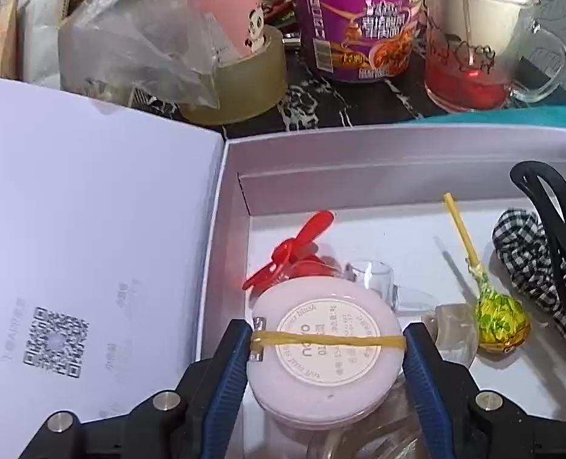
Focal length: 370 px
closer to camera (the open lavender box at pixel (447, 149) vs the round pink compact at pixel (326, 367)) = round pink compact
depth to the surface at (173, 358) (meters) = 0.11
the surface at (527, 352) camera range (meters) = 0.14
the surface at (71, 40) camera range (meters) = 0.16
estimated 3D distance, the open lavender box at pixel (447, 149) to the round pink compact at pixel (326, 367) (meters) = 0.13
